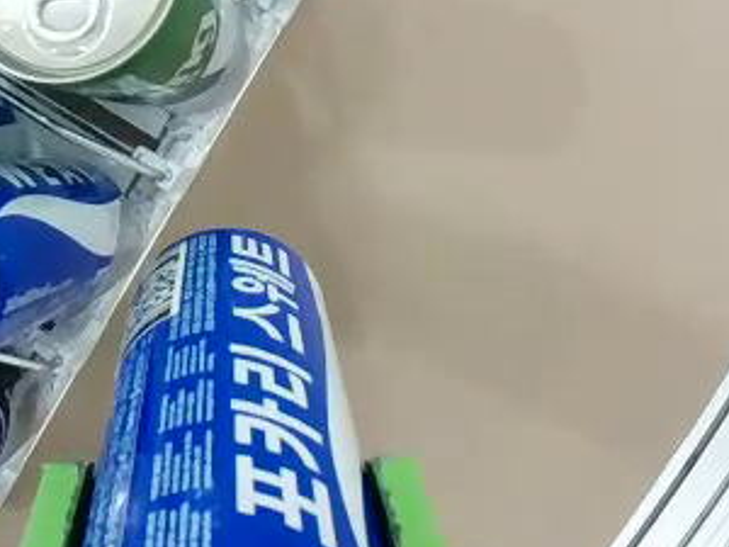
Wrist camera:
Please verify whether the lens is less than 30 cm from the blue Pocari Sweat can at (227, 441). yes
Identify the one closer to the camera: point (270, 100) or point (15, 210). point (15, 210)
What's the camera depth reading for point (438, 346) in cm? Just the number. 32.8
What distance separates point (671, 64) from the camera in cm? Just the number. 31.6
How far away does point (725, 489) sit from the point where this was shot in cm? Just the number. 48.1
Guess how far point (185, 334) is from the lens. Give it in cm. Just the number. 16.0
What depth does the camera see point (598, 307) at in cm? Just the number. 32.8
